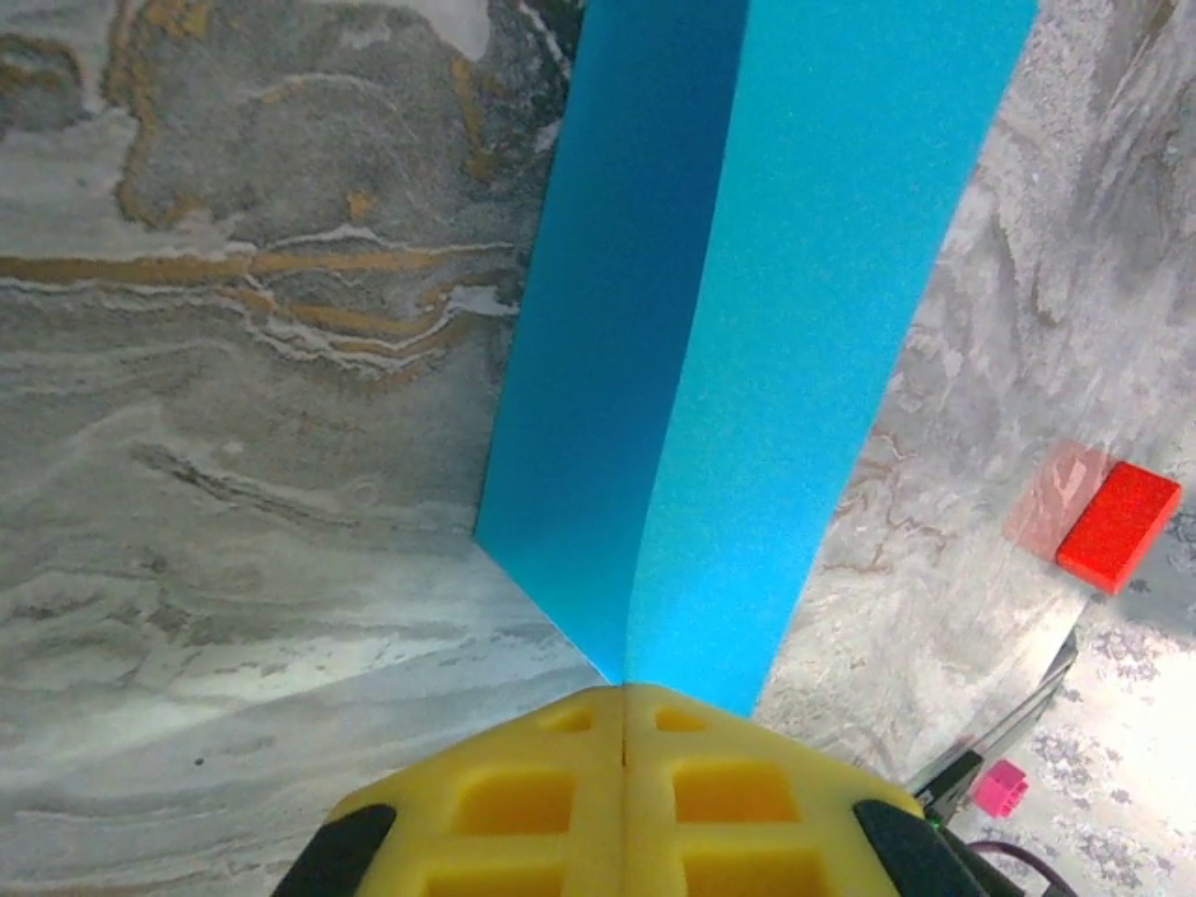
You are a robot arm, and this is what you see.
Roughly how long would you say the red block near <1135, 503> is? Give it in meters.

0.062 meters

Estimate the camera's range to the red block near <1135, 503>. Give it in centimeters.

36.9 centimeters

